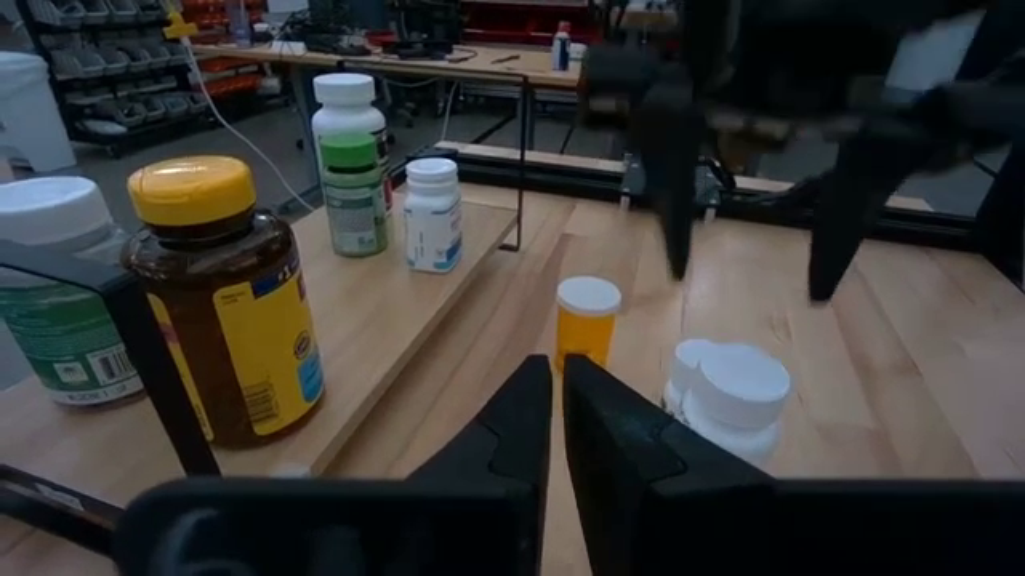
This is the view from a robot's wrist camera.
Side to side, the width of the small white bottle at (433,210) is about 4.4 cm.
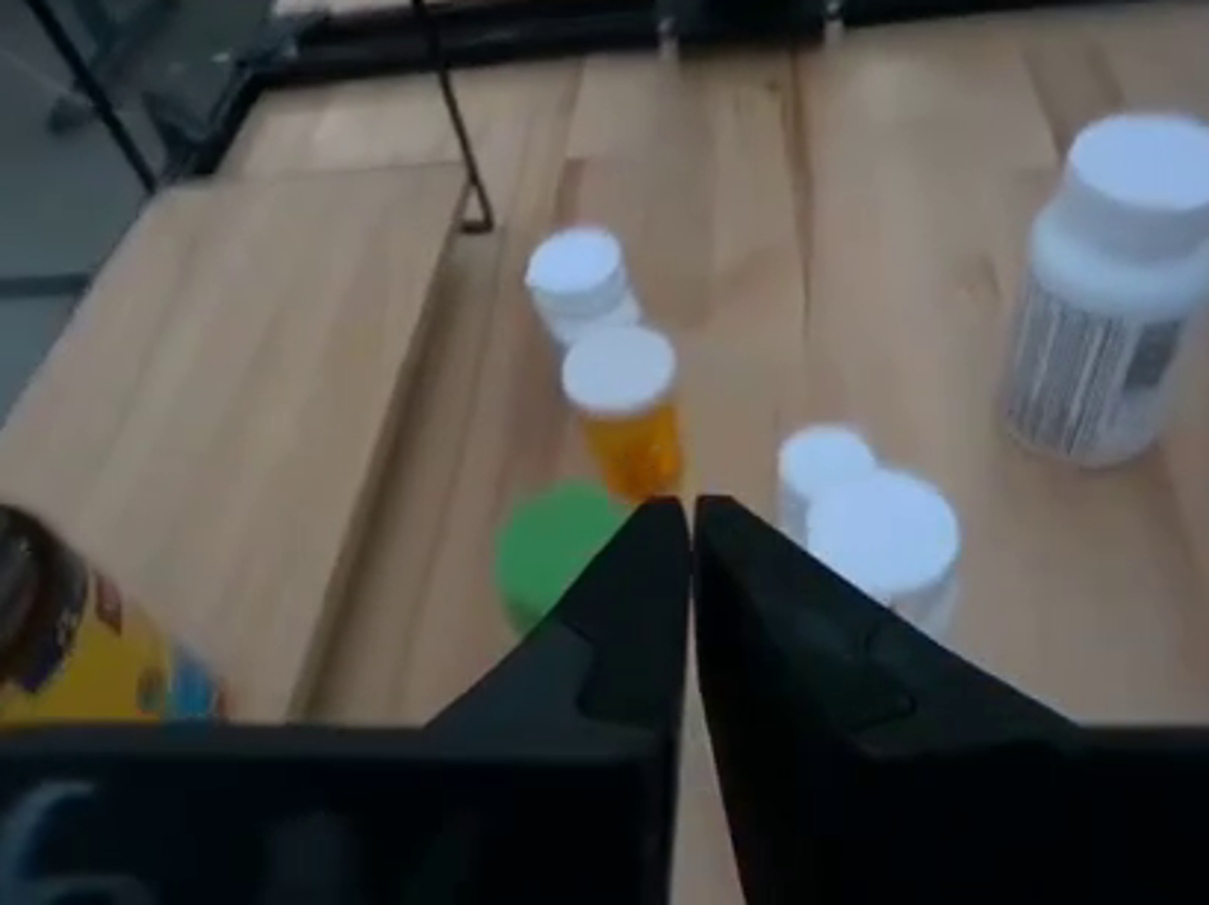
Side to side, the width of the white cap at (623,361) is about 4.6 cm.
